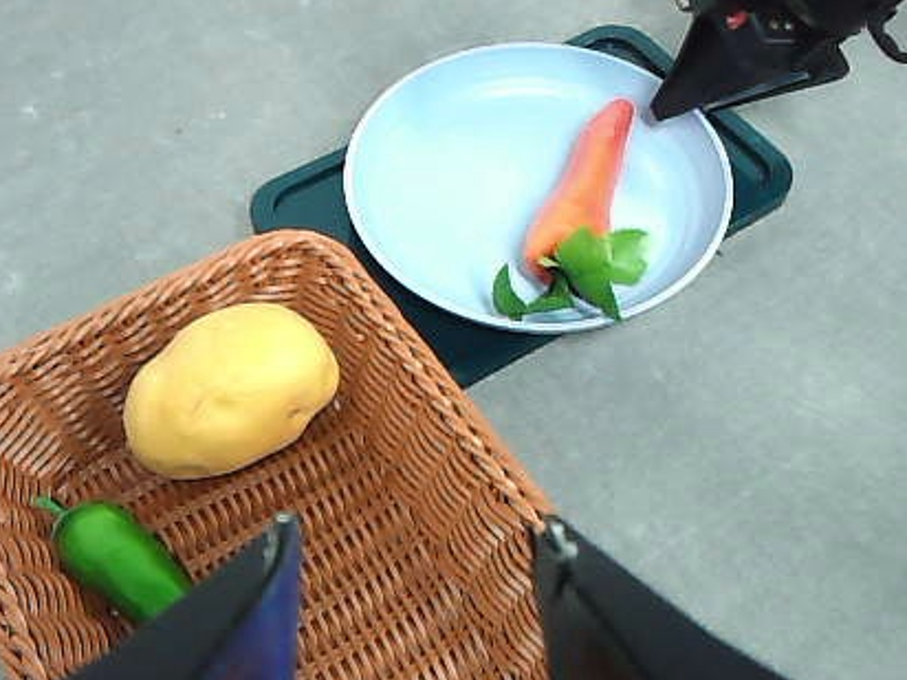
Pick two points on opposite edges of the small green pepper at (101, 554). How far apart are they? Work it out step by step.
Real size ≈ 3.2 cm
Edges: (76, 580), (135, 521)
Size in the image = sqrt((135 - 76)^2 + (580 - 521)^2) = 83 px
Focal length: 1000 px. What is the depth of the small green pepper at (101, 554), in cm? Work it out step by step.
Distance = focal length * real size / size in the image = 1000 * 3.2 / 83 = 38.6 cm
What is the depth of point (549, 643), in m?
0.12
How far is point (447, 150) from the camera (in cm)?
56.7
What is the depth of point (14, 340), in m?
0.51
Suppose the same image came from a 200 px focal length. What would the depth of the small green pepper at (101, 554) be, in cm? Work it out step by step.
Distance = focal length * real size / size in the image = 200 * 3.2 / 83 = 7.7 cm
